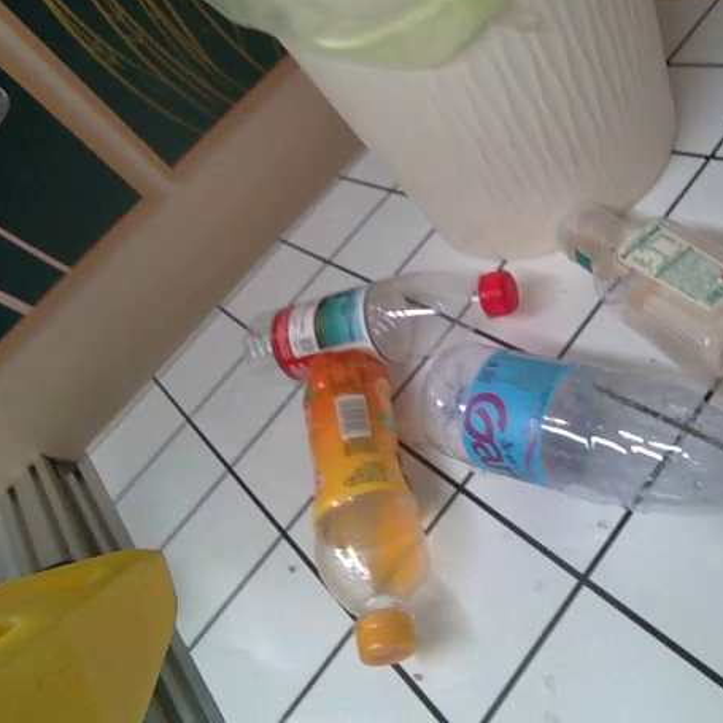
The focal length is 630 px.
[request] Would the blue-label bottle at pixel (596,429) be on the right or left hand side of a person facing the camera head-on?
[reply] left
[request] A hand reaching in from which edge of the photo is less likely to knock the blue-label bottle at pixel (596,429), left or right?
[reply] left
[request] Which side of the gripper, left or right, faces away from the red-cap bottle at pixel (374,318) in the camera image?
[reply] right
